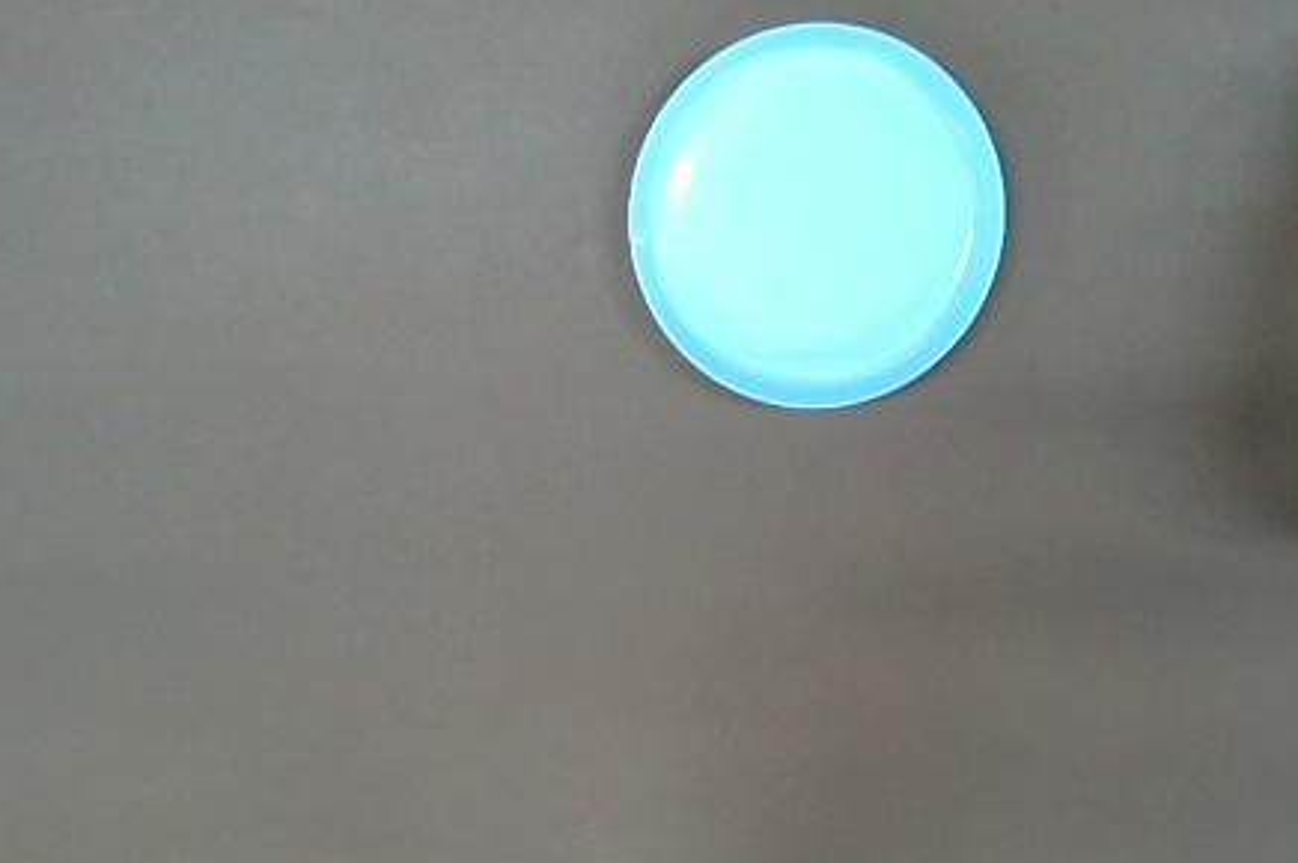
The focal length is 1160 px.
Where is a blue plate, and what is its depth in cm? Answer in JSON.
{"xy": [817, 200], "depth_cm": 57.9}
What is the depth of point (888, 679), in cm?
64.5
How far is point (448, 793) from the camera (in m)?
0.673
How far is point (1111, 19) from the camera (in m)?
0.558
